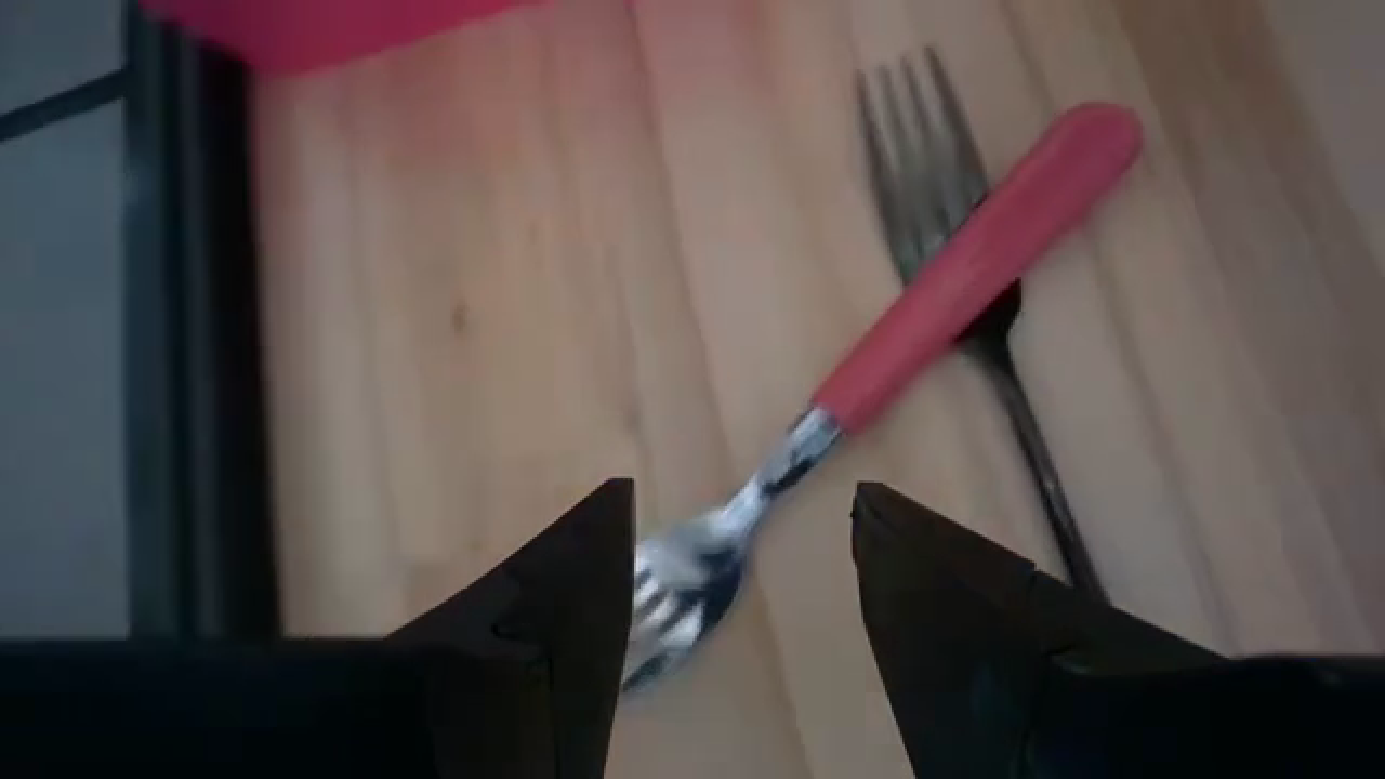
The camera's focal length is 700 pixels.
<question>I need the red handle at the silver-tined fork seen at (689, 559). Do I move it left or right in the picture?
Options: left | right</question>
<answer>left</answer>
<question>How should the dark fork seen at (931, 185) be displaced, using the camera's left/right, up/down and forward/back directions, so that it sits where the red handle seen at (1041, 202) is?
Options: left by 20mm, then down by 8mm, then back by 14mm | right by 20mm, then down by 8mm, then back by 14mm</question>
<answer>right by 20mm, then down by 8mm, then back by 14mm</answer>
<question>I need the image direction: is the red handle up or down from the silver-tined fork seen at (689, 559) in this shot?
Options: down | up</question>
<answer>up</answer>
